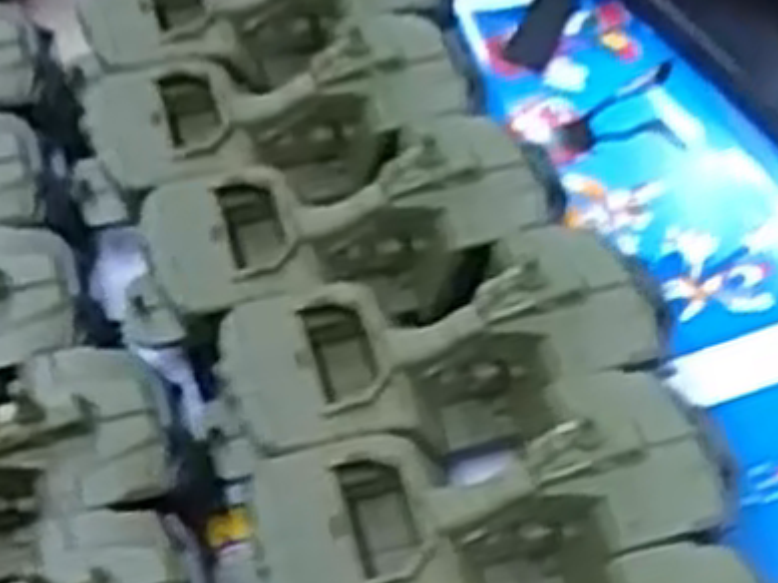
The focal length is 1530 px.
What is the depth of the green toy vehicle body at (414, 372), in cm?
64.0
